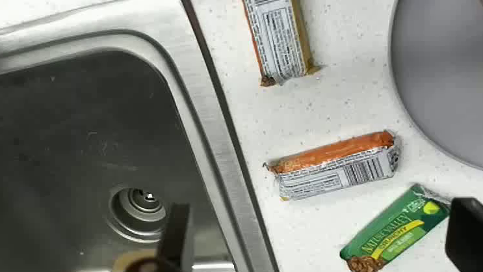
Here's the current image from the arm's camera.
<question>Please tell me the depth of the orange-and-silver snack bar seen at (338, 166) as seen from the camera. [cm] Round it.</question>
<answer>42cm.</answer>
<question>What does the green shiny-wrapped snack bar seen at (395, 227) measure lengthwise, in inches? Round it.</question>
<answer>5in or so.</answer>
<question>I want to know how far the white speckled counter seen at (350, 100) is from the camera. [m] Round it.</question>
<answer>The depth is 0.41m.</answer>
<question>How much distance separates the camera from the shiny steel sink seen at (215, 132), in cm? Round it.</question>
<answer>45cm, roughly.</answer>
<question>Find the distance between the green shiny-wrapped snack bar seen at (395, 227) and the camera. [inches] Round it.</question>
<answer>18in, roughly.</answer>
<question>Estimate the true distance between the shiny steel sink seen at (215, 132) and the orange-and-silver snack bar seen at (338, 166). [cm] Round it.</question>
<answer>My estimate is 12cm.</answer>
